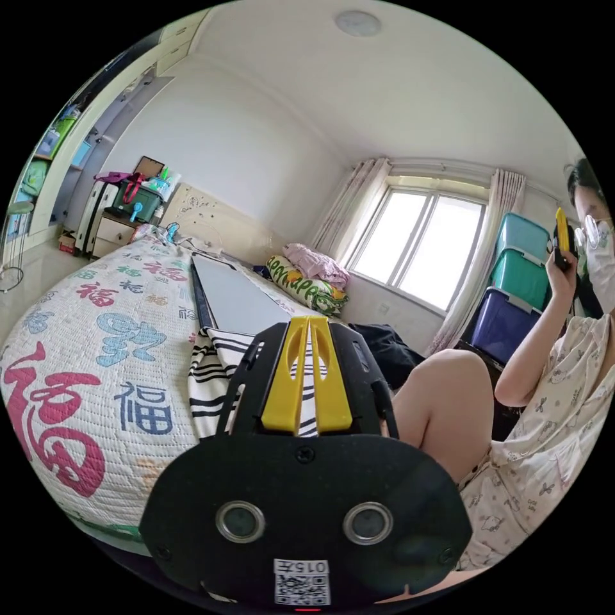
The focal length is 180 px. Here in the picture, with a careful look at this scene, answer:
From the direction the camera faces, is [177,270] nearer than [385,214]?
Yes

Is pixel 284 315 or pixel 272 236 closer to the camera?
pixel 284 315

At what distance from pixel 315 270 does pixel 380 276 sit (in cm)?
104.6

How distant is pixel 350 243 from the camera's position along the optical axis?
2.611 m

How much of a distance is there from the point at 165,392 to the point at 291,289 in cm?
192.6

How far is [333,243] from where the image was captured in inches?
105.63

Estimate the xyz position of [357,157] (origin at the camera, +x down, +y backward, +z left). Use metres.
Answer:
(-3.074, -2.678, -0.949)

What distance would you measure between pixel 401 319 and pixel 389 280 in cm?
68.0

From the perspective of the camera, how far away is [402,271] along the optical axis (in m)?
2.197

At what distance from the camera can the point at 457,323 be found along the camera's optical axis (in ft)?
4.214

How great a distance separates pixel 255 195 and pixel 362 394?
10.131 ft

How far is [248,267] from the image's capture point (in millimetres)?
2569

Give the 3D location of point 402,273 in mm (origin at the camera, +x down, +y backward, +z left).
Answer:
(-528, -2188, -1252)

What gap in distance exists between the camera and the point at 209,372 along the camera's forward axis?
0.343 meters

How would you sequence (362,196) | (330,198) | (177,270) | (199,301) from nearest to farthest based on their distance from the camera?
1. (199,301)
2. (177,270)
3. (362,196)
4. (330,198)

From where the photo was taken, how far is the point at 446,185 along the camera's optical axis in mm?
1806

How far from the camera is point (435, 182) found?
1.924 meters

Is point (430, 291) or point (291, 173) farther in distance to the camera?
point (291, 173)

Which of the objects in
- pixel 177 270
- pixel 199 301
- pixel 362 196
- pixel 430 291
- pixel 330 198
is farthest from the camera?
pixel 330 198

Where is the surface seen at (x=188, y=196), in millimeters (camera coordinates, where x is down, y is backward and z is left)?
(-1571, -1788, 1619)

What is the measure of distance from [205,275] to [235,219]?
1.800 meters

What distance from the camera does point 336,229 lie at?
2704mm

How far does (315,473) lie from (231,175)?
10.087 ft
